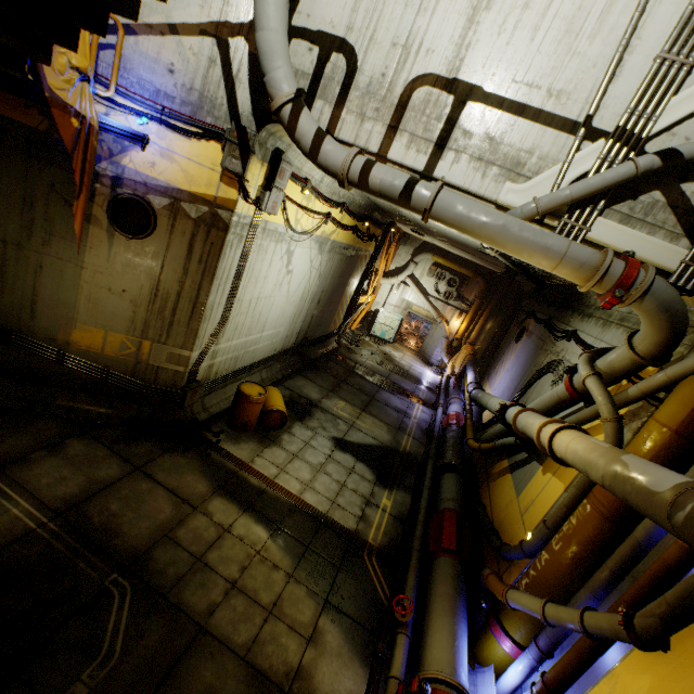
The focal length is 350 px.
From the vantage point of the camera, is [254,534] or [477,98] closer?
[477,98]

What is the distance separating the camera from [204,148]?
21.2 ft

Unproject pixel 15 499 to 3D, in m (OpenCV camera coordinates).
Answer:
(-5.41, 2.49, 5.67)

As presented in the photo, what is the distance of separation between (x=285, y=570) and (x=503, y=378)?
38.7 feet

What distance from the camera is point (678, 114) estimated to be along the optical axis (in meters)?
4.56

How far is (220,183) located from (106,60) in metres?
2.36

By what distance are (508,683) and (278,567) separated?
4161mm

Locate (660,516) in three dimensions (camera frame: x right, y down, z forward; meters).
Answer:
(2.64, 1.43, 2.92)

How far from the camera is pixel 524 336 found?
1510 centimetres

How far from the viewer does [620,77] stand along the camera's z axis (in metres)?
4.74

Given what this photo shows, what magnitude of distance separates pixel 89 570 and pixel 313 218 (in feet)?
29.5

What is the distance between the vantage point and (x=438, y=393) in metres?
18.9

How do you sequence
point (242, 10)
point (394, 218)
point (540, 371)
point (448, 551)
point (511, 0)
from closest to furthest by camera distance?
point (511, 0) < point (242, 10) < point (448, 551) < point (540, 371) < point (394, 218)

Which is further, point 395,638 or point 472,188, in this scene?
point 395,638

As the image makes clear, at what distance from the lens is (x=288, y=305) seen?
1167 centimetres

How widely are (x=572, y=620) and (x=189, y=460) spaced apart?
7.33m

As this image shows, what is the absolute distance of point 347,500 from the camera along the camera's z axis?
8.74 m

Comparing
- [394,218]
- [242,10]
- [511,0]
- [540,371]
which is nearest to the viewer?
[511,0]

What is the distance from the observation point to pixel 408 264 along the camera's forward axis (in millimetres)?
23594

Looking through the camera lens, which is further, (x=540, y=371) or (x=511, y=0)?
(x=540, y=371)

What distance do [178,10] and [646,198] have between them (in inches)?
306

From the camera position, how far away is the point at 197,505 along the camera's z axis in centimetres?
691

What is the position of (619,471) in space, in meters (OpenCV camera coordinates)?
(2.81, 1.28, 3.57)
